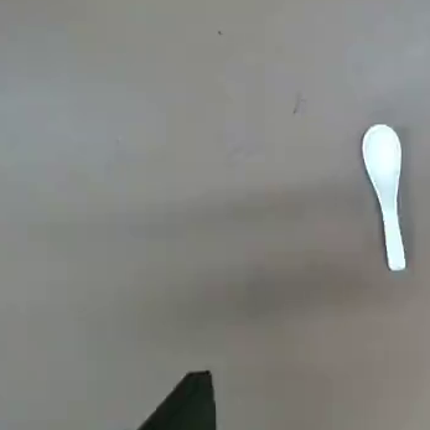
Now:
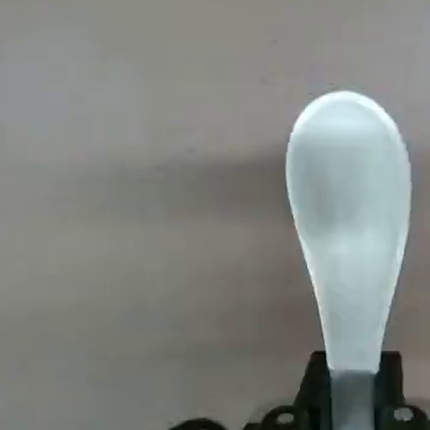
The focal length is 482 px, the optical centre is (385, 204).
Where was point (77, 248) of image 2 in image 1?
[168, 211]
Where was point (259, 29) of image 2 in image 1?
[262, 84]
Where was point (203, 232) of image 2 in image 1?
[239, 194]
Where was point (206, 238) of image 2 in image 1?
[241, 198]
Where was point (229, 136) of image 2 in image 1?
[250, 141]
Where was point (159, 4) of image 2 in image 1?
[208, 75]
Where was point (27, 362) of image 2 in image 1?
[142, 281]
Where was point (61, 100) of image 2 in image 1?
[156, 130]
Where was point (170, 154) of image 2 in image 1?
[218, 154]
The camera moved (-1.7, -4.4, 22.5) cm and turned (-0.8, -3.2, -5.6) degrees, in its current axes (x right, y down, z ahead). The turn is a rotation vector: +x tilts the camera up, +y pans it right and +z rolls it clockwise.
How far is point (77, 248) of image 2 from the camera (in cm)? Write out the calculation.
Same point in image 1: (168, 211)
Lens distortion: small
With the camera's turn undone = (168, 211) rotated by (0.8, 3.2, 5.6) degrees = (200, 185)
Shift in x = 200 − 77 = 123 px
Pixels from centre = 200 − 385 = -185 px
Depth = (focal length × move right − pixels from centre × move ahead) ÷ shift = (482 × (-1.7) − (-185) × 22.5) ÷ 123 = (-819.4 − (-4162.5)) ÷ 123 = 3343.1 ÷ 123 = 27.2 cm
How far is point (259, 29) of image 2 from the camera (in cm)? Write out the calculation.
Same point in image 1: (262, 84)
Lens distortion: small
With the camera's turn undone = (262, 84) rotated by (0.8, 3.2, 5.6) degrees = (302, 68)
Shift in x = 302 − 259 = 43 px
Pixels from centre = 302 − 385 = -83 px
Depth = (focal length × move right − pixels from centre × move ahead) ÷ shift = (482 × (-1.7) − (-83) × 22.5) ÷ 43 = (-819.4 − (-1867.5)) ÷ 43 = 1048.1 ÷ 43 = 24.4 cm
